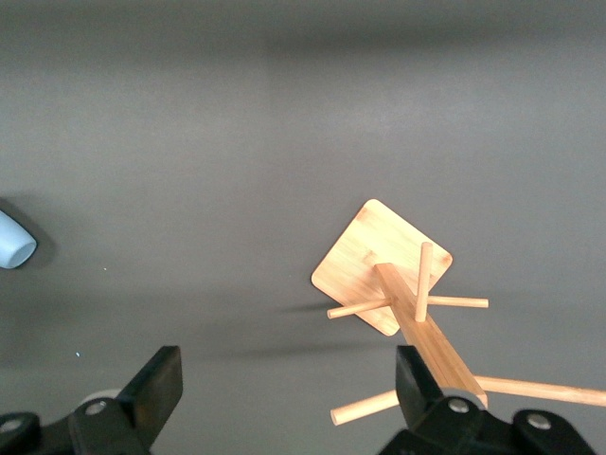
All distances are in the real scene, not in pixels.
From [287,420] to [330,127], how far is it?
0.477m

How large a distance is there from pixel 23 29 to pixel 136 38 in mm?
167

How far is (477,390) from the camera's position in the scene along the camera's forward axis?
23.5 cm

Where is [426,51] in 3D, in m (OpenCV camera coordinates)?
(0.172, -0.252, 0.517)

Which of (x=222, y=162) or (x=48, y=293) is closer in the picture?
(x=222, y=162)

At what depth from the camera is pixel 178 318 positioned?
1.924 ft

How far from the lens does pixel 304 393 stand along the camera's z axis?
1.964ft

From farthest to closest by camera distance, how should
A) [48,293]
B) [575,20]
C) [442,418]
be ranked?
[48,293] > [575,20] > [442,418]

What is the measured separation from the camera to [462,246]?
1.821ft

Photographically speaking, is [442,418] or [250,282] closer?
[442,418]

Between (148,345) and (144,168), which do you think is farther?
(148,345)

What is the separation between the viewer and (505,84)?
52.0 centimetres

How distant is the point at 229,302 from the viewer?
0.580 m

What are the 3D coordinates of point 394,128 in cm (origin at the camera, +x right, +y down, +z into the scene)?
(12.9, -14.6, 53.3)

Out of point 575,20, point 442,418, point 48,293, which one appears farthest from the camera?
point 48,293

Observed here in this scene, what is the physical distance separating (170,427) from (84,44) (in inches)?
24.34

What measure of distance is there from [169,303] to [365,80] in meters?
0.455

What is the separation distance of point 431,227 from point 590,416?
410mm

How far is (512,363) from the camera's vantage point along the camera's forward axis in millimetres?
580

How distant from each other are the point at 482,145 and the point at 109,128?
0.555 metres

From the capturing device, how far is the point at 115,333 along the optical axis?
0.594m

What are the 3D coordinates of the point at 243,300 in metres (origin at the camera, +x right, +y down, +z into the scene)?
(-0.098, 0.112, 0.578)

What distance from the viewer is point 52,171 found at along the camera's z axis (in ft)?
1.833
